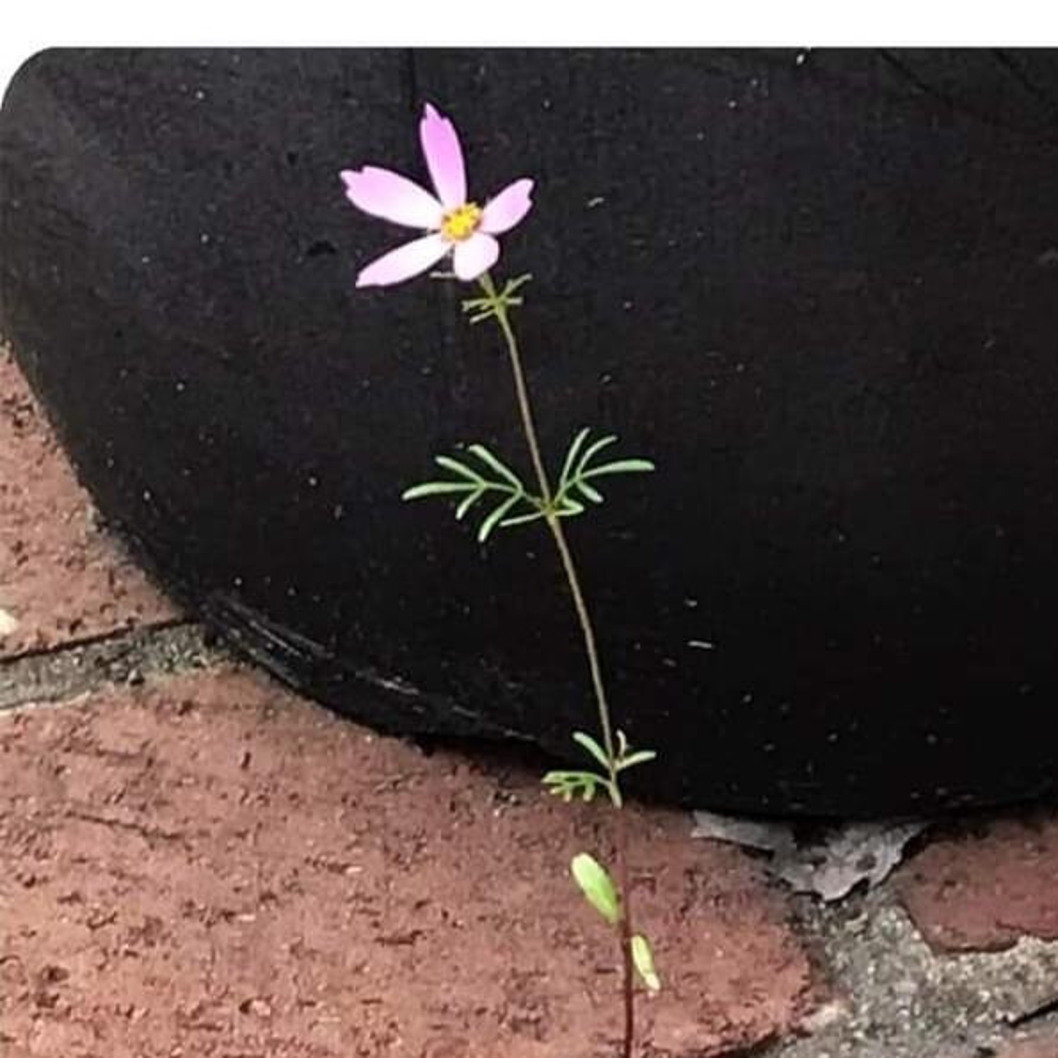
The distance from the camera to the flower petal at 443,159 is 639 millimetres.
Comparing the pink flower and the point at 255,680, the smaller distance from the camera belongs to the pink flower.
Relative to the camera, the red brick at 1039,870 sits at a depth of 723 millimetres.
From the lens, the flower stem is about 689 millimetres away.
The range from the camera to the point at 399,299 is 664 millimetres.
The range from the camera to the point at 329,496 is 693 millimetres.
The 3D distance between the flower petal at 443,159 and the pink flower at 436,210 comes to 8 millimetres.
